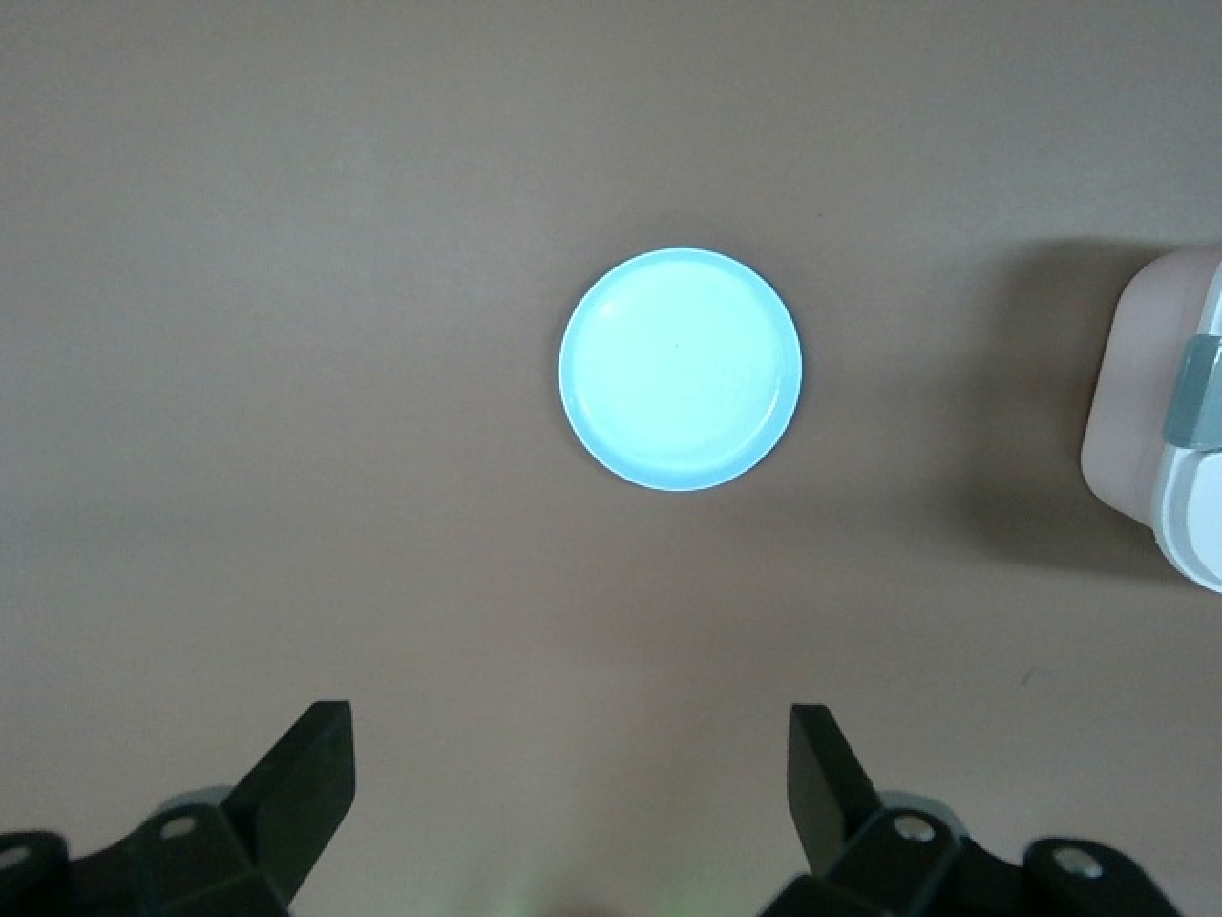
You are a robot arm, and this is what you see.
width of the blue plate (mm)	185
